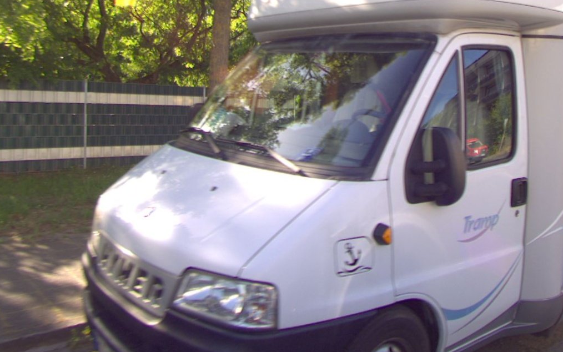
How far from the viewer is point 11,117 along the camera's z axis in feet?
32.4

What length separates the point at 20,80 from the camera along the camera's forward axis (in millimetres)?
9847

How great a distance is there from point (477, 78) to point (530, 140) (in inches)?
17.8

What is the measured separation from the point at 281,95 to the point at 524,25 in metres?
1.45

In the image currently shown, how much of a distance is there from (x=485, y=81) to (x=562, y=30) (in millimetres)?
523

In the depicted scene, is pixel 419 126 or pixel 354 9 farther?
pixel 354 9

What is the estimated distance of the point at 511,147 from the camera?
3.10 m

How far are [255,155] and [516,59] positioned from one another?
1.55 meters

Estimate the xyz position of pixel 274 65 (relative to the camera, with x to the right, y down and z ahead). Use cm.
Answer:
(-4, -75, 384)

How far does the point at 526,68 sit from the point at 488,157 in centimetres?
57

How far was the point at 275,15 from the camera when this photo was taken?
359 centimetres

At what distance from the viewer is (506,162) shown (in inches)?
114

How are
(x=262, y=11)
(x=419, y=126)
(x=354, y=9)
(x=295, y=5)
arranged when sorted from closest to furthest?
(x=419, y=126) < (x=354, y=9) < (x=295, y=5) < (x=262, y=11)

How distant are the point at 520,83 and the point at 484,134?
39 cm

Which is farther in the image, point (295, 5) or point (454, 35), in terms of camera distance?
point (295, 5)

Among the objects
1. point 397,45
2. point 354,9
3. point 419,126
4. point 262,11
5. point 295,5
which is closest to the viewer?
point 419,126

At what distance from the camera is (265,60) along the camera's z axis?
13.1ft

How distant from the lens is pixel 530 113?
3.04m

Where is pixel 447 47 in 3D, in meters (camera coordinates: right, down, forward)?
(0.83, -0.62, 2.66)

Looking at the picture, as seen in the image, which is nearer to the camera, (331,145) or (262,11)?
(331,145)

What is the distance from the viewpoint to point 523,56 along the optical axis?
305 cm

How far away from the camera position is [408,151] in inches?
99.0

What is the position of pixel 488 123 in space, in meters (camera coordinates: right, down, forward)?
(1.29, -0.31, 3.32)
